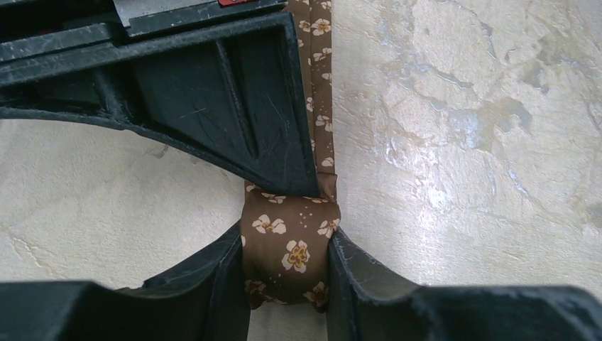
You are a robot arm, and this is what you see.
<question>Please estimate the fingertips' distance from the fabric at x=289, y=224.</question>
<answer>34 millimeters</answer>
